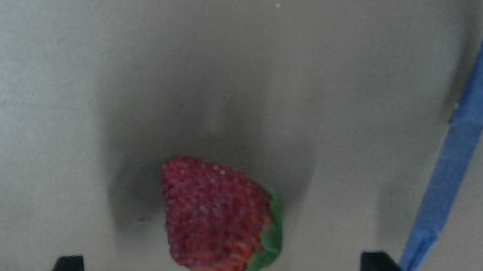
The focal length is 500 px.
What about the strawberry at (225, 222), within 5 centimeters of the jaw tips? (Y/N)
Y.
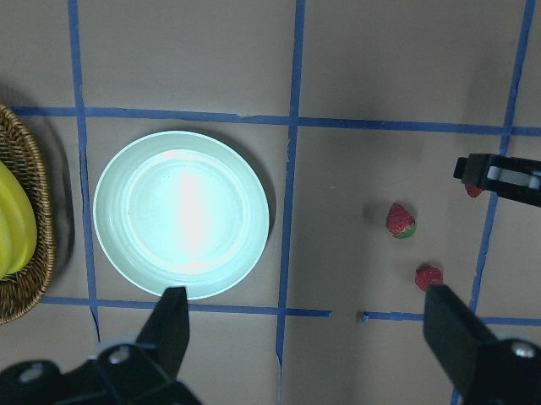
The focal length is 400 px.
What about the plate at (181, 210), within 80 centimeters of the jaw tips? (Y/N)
Y.
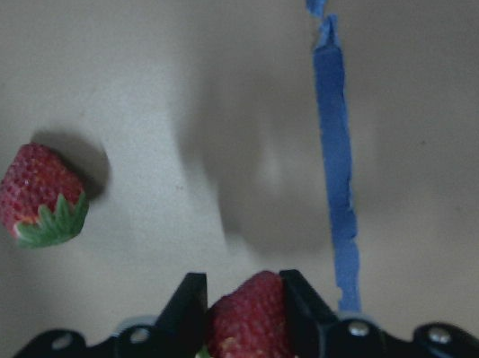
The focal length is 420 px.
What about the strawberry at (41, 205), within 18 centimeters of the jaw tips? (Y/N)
Y.
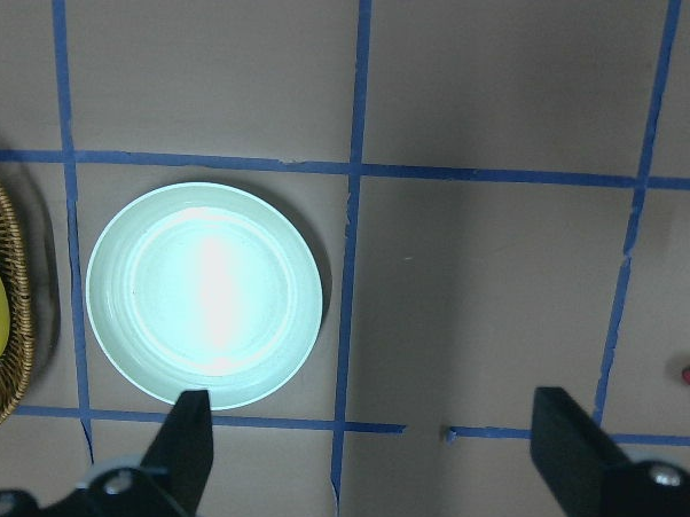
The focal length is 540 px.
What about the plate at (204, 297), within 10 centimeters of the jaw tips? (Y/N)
N.
